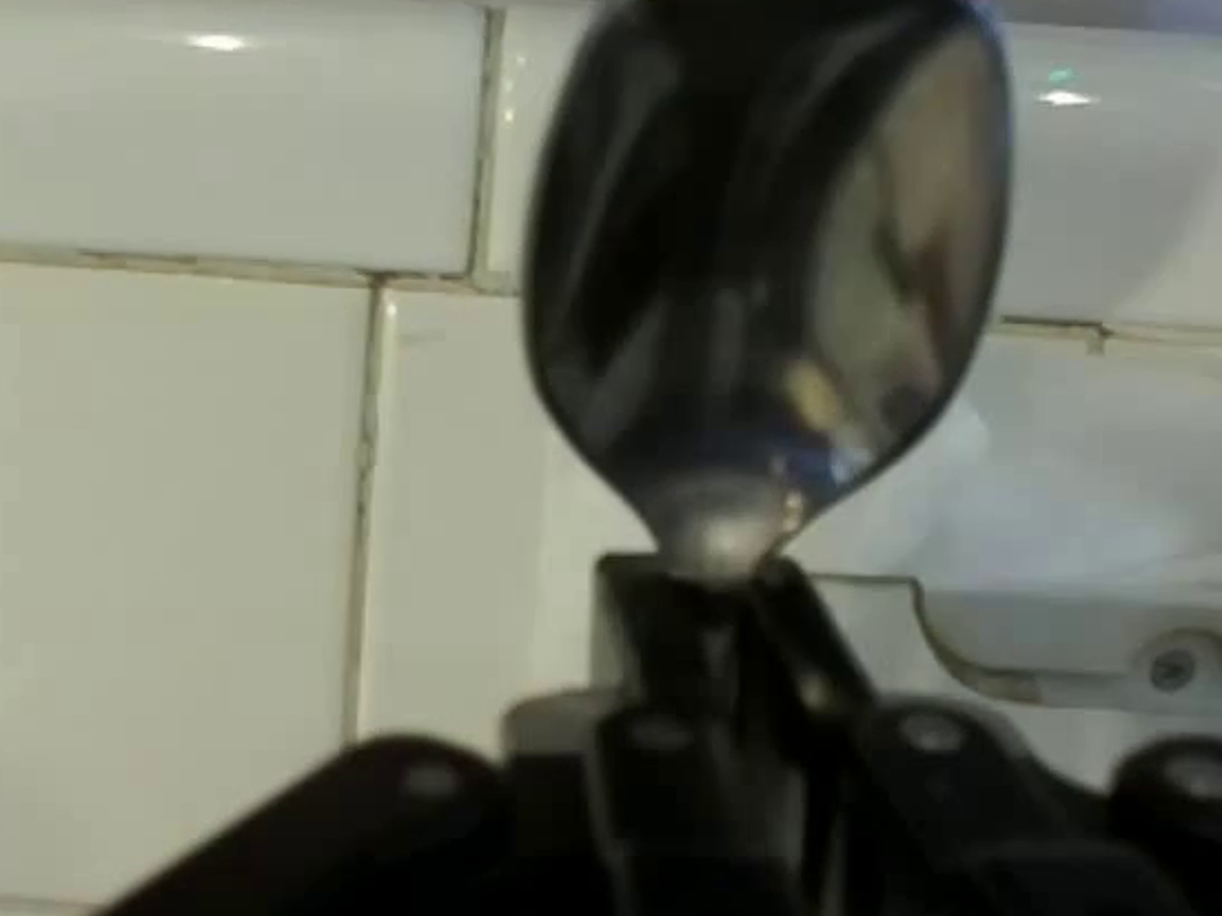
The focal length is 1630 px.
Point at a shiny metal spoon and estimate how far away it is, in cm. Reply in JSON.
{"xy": [770, 209], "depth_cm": 15.1}
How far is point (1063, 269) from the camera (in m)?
0.246
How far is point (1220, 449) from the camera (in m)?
0.248
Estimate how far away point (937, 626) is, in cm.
22.9
